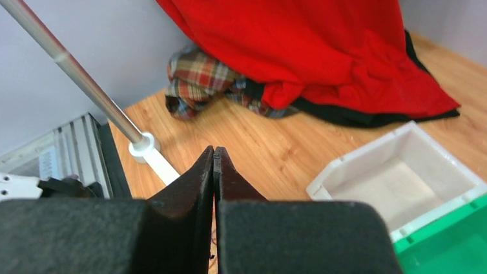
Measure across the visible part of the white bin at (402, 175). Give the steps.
Physical span ~ 12.2 cm
Opposite edges: (372, 141), (419, 228)
Span in pixels = sqrt((419 - 372)**2 + (228 - 141)**2) = 99 px
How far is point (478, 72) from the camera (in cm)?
52.8
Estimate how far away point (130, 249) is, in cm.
3.1
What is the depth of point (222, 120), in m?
0.582
